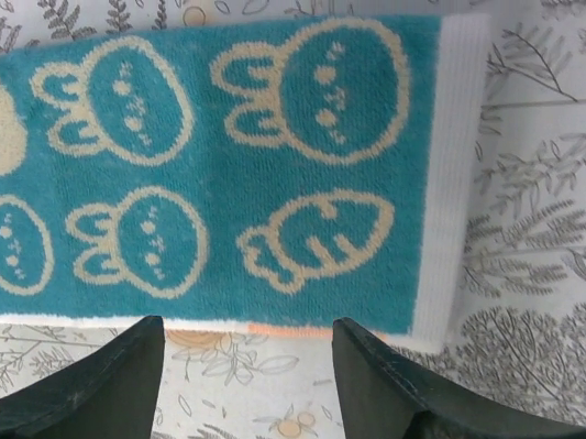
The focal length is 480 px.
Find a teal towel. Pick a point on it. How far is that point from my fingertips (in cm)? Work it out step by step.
Where the fingertips would meet: pixel (246, 325), depth ≈ 14.9 cm
Teal towel: pixel (185, 175), depth ≈ 19.9 cm
Forward = object depth − fingertip depth = 19.9 − 14.9 = 5.0 cm
Right of the fingertips ≈ -2.6 cm
Down from the fingertips ≈ -5.7 cm
Total distance = √(forward² + right² + down²) = √(5.0² + (-2.6)² + (-5.7)²) = 8.0 cm
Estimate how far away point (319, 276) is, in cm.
19.7
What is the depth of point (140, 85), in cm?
18.5
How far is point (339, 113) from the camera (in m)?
0.174
